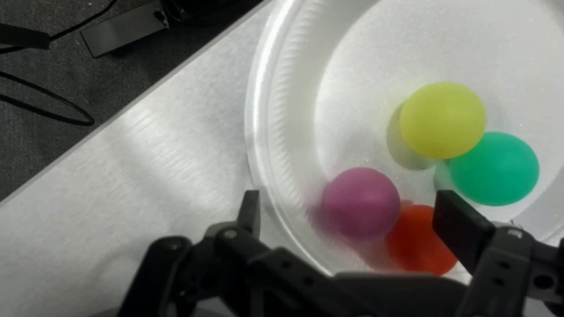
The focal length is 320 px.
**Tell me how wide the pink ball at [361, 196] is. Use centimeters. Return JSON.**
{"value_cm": 4}

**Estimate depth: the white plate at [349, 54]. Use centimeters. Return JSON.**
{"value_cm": 18}

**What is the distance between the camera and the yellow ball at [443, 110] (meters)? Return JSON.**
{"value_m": 0.15}

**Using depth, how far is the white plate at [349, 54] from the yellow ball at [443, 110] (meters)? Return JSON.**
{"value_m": 0.06}

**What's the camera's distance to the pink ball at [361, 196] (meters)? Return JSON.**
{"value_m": 0.16}

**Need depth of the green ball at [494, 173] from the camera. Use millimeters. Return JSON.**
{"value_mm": 161}

